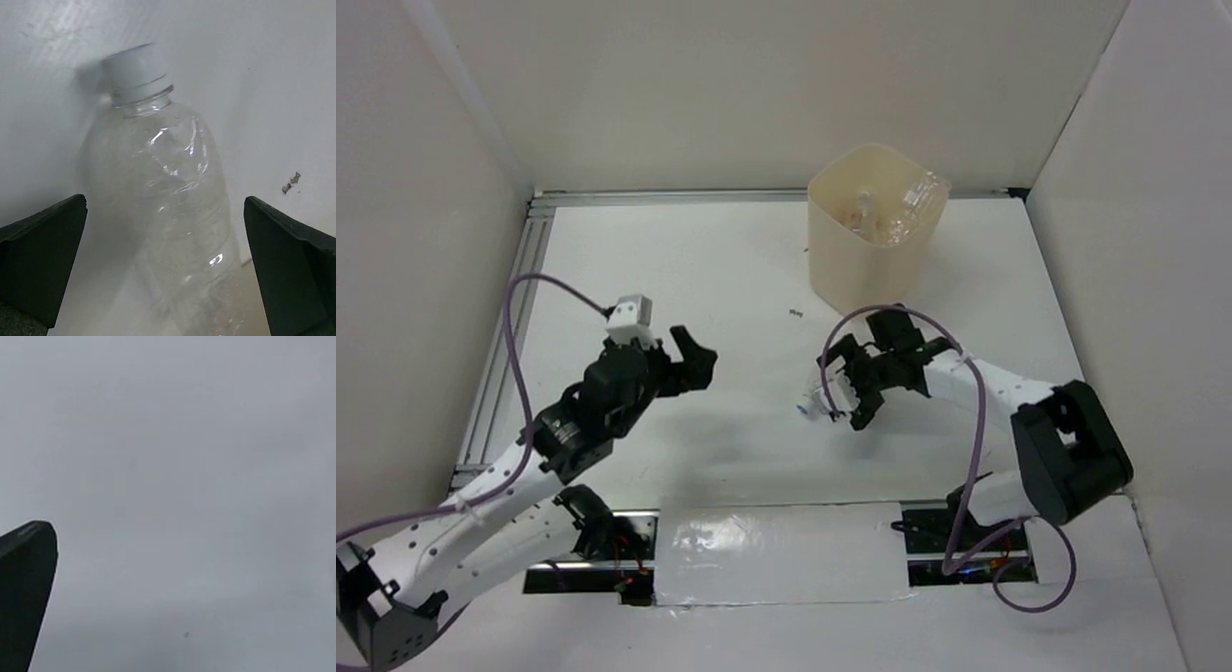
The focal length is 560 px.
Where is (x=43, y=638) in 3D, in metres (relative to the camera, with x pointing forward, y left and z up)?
(0.308, 0.065, -0.071)

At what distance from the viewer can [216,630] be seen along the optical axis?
1.117 feet

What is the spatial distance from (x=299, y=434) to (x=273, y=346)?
6.7 centimetres

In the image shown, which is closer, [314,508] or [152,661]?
[152,661]

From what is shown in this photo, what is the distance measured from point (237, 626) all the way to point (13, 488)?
0.155m

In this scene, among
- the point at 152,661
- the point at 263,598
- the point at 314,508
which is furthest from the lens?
the point at 314,508

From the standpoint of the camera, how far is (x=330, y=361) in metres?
0.413

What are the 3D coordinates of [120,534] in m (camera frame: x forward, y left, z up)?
(0.333, 0.027, -0.017)

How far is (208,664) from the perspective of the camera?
335 millimetres

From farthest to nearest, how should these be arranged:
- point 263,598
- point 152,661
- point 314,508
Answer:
1. point 314,508
2. point 263,598
3. point 152,661

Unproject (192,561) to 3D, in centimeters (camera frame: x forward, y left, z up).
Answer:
(34.4, -1.6, -3.4)

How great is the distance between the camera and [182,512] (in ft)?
1.143

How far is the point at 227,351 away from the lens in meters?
0.384

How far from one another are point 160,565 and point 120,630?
4.4 centimetres

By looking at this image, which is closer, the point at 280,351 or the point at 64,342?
the point at 64,342

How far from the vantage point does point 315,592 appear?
1.209ft

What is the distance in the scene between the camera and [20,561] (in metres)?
0.132

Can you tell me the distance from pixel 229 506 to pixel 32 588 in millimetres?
232

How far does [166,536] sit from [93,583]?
0.051 metres

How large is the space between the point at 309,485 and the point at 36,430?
0.184 metres

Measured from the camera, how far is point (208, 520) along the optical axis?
35.3cm

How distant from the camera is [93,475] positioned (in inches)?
13.19

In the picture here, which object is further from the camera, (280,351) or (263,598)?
(280,351)
